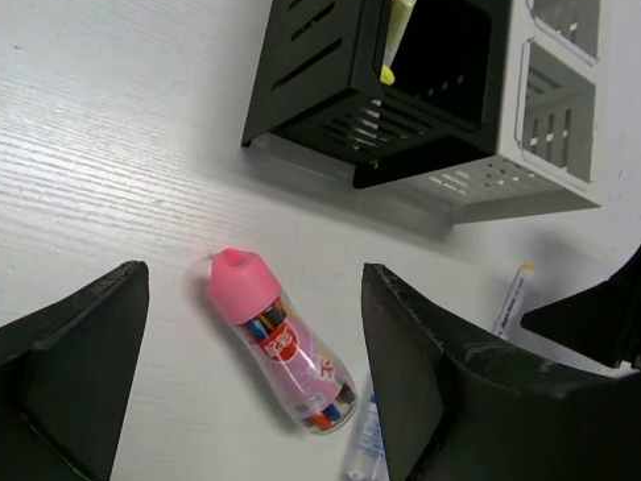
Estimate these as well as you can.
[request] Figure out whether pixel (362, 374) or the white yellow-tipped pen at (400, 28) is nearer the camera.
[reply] the white yellow-tipped pen at (400, 28)
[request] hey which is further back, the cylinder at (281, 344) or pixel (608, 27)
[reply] pixel (608, 27)
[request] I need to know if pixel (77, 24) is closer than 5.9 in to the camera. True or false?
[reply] false
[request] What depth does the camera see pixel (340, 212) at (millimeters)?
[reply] 406 mm
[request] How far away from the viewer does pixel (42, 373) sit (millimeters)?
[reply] 81 mm
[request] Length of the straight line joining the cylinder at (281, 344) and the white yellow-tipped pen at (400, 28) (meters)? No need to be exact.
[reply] 0.20 m
